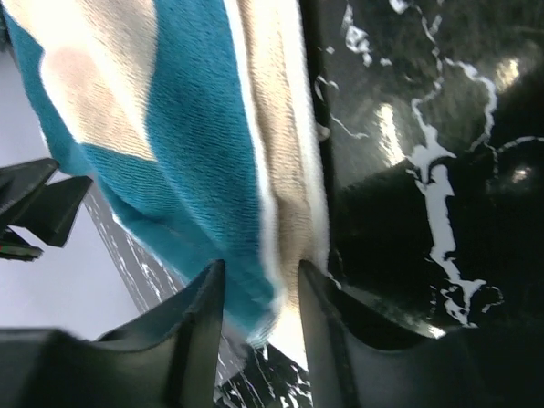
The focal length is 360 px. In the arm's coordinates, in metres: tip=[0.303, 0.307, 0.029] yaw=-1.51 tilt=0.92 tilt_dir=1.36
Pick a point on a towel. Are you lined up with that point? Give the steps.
Towel: at (157, 98)
Going straight down, the gripper lands at: (261, 269)
Error right in the image ~ -0.046 m
Error up in the image ~ 0.062 m
Image right, in the arm's axes = (cos(yaw), sin(yaw)) = (cos(-1.51), sin(-1.51)) = (0.061, -0.998)
Image up, in the arm's axes = (-sin(yaw), cos(yaw)) = (0.998, 0.061)
Move = error right * image right + error up * image up = -0.046 * (0.061, -0.998) + 0.062 * (0.998, 0.061) = (0.059, 0.050) m
Target = tip + move = (0.303, 0.307) + (0.059, 0.050) = (0.362, 0.357) m
Length of the move = sqrt(0.059**2 + 0.050**2) = 0.077 m
Lined up (within 0.02 m)? 0.077 >= 0.02, so no
